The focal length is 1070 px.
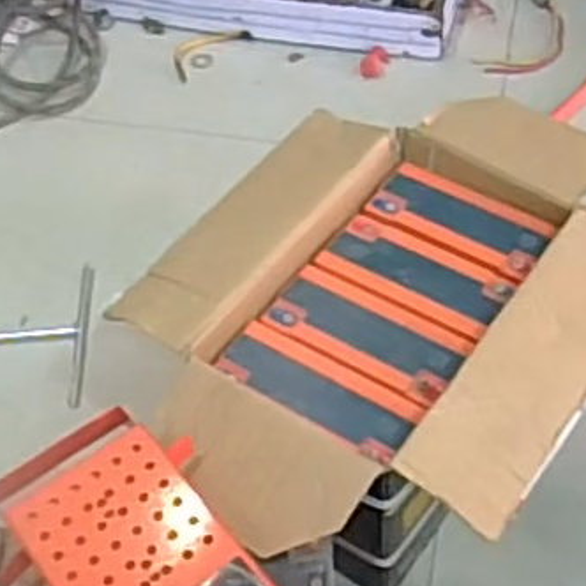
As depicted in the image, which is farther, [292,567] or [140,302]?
[140,302]

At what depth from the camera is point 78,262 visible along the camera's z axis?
1.197 metres

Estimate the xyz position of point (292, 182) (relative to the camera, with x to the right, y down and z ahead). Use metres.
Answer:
(0.000, -0.101, 0.977)

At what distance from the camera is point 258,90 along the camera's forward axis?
1.361m

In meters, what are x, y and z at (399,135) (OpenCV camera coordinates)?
(0.101, -0.150, 1.004)

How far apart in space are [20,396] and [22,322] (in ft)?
0.334

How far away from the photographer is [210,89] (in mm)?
1373

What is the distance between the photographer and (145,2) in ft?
4.707

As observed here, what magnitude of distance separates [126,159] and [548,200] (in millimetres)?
564

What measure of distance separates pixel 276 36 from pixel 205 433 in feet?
2.451

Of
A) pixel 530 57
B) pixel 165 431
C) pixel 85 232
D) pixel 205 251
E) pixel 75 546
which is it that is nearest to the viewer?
pixel 75 546

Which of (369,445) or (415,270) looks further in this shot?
(415,270)

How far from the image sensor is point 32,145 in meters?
1.331

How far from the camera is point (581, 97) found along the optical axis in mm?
1320

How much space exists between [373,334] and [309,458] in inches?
5.64

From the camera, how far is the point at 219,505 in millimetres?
795

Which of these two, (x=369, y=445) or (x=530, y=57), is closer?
(x=369, y=445)

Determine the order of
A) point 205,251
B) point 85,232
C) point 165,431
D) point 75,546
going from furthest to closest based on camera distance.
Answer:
point 85,232
point 205,251
point 165,431
point 75,546

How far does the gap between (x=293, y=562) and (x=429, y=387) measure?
17.5 cm

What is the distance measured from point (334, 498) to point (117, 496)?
0.499 ft

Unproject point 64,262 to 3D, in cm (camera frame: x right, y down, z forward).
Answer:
(-24.8, -3.5, 119.8)

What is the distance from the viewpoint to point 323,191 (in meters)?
0.964

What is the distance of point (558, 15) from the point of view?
1416 mm
